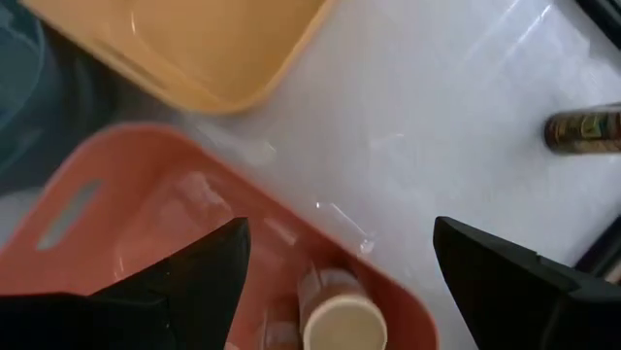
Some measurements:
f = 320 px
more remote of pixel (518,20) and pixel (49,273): pixel (518,20)
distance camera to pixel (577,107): 0.347 m
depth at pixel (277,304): 0.317 m
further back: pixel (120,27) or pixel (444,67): pixel (444,67)
